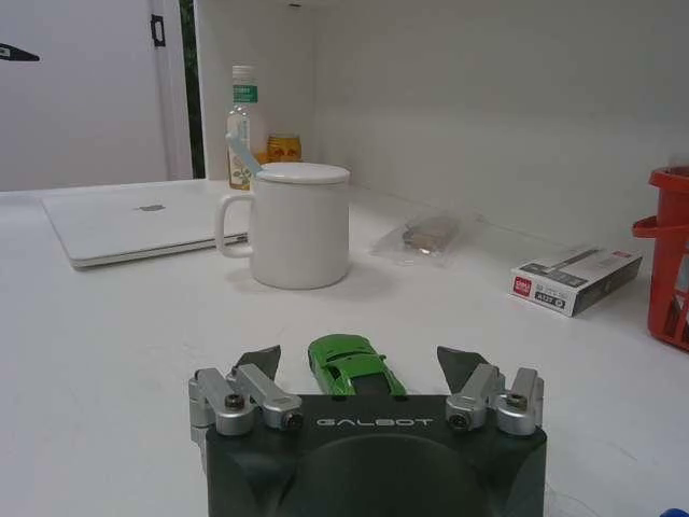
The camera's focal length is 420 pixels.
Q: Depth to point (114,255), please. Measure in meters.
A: 0.394 m
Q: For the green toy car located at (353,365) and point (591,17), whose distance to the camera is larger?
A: point (591,17)
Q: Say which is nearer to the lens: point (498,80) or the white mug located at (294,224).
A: the white mug located at (294,224)
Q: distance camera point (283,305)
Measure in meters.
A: 0.333 m
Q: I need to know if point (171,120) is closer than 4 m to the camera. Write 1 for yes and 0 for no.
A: 1
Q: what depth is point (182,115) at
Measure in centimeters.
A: 214.1 cm
